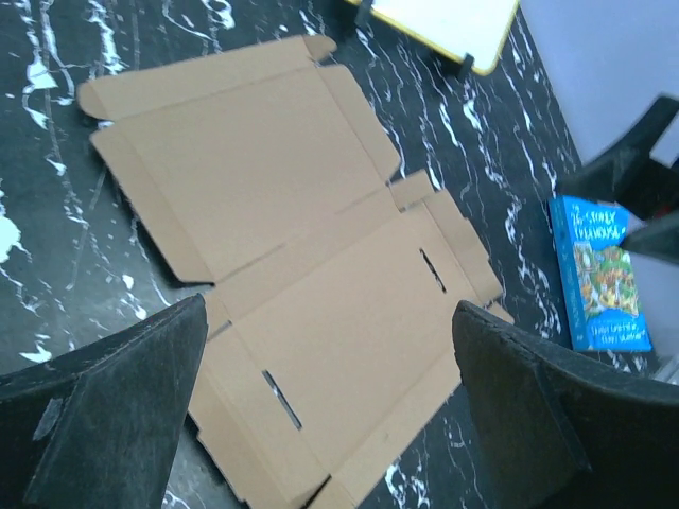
From the fingertips, the distance to the shallow brown cardboard paper box at pixel (253, 158) comes to 217 mm.
